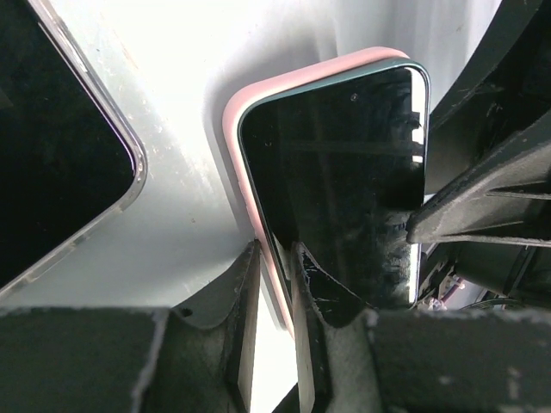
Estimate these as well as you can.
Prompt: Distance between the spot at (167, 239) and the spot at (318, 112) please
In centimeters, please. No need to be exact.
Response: 7 centimeters

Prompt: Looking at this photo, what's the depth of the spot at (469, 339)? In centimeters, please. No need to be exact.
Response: 3 centimeters

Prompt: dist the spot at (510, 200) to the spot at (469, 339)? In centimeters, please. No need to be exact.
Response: 14 centimeters

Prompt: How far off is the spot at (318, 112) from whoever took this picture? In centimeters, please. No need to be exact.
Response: 12 centimeters

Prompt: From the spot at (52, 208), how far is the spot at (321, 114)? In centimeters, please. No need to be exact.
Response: 9 centimeters

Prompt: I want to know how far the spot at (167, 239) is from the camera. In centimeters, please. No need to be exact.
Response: 12 centimeters

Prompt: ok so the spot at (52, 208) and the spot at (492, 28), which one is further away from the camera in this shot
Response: the spot at (492, 28)

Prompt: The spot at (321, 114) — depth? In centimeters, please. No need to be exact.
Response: 12 centimeters

